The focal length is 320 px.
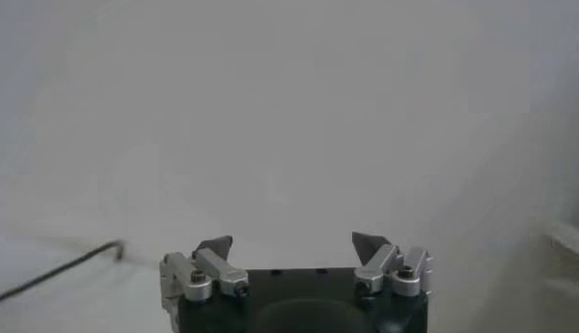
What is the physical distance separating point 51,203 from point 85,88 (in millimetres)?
182

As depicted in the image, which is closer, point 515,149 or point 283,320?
point 283,320

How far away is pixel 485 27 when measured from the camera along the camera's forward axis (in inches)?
13.74

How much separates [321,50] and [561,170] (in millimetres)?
315

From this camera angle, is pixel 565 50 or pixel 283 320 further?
pixel 565 50

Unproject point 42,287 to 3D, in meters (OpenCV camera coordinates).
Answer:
(-0.300, 0.147, 0.381)

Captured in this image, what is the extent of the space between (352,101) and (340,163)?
3.07 inches

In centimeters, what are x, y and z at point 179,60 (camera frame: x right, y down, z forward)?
(-13.3, -12.8, 38.6)

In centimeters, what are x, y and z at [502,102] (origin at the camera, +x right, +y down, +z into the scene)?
(24.3, -7.3, 36.6)

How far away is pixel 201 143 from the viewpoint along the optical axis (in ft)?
1.389

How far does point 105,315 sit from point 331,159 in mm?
328

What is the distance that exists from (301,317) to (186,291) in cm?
5.2

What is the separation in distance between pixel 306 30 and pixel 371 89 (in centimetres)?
10.1

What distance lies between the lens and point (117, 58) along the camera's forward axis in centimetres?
39.1

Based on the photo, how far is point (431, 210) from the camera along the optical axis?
411 millimetres

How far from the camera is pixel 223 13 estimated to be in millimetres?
367

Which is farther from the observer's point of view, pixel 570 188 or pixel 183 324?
pixel 570 188

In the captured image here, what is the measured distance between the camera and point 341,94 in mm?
384

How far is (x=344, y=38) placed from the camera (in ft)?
1.202

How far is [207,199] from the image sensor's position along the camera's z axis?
17.53 inches

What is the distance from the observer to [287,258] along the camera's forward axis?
454mm
